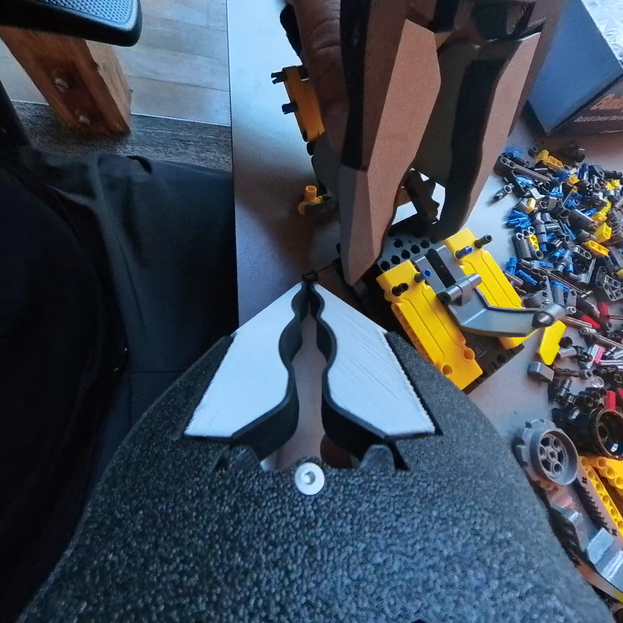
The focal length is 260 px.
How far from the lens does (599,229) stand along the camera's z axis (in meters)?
0.230

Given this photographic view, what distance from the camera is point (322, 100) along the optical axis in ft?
0.369

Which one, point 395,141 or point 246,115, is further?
point 246,115

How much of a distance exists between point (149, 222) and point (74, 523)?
0.230 metres

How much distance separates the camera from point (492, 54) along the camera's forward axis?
0.356 feet

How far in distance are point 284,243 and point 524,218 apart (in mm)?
200

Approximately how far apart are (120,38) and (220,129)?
879 mm

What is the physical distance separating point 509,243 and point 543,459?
0.156 m

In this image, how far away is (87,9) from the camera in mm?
208

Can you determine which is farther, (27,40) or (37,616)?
(27,40)

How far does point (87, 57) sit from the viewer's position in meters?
0.671

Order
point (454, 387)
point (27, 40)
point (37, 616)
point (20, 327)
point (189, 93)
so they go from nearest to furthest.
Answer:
point (37, 616) < point (454, 387) < point (20, 327) < point (27, 40) < point (189, 93)

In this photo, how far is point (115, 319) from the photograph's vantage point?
20.6cm

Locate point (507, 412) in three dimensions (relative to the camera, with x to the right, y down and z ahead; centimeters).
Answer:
(13.0, 6.7, 17.3)

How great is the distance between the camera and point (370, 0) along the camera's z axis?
70mm

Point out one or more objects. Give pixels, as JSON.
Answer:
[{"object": "black pin", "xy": [309, 277]}]

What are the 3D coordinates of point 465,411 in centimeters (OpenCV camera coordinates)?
(4.1, 2.7, 7.0)

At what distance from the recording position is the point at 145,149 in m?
0.879
